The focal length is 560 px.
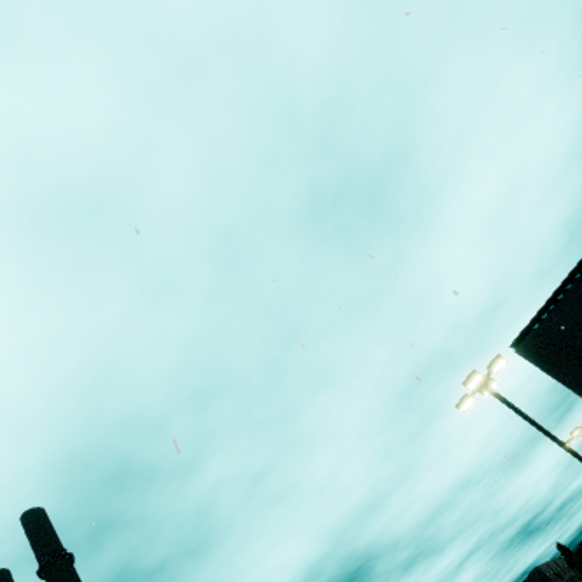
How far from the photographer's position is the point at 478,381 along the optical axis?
1970 cm

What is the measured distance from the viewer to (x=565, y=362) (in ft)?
45.5

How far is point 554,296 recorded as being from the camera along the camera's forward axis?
14.6 m

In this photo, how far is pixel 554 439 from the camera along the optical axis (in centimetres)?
1819
